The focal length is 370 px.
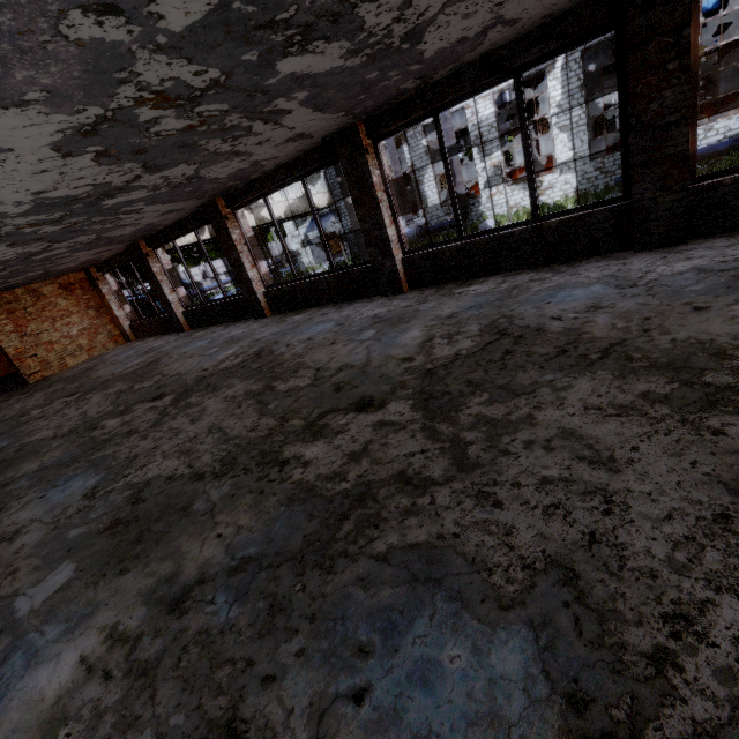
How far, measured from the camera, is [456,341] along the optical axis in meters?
4.48

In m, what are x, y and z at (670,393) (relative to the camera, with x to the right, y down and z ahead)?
(2.02, 0.16, 2.48)

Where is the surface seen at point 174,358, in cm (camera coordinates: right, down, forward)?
(-482, -27, 915)

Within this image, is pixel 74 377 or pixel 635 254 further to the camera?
pixel 74 377

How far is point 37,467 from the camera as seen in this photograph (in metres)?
5.08

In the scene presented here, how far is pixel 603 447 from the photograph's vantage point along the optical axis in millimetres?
2236

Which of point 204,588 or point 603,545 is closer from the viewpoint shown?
point 603,545

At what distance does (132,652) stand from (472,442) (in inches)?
92.0

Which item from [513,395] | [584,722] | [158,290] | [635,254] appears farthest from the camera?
[158,290]

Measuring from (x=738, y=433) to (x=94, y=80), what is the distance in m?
4.91

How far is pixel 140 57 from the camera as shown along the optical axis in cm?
273

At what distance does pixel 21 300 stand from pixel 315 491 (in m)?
16.6

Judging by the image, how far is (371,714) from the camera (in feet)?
4.59

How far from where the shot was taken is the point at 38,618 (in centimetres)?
242

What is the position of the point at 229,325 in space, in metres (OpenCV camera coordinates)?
(-4.31, -1.37, 11.35)

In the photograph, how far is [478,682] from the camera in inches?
54.5

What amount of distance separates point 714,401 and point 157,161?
21.5 ft

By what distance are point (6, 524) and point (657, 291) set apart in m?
7.25

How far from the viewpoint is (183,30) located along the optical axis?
2.60 metres

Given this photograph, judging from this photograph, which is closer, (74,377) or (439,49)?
(439,49)

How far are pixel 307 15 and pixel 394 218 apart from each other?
4.59 m

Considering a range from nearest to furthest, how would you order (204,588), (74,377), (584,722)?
(584,722), (204,588), (74,377)

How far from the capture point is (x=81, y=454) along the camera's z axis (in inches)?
197
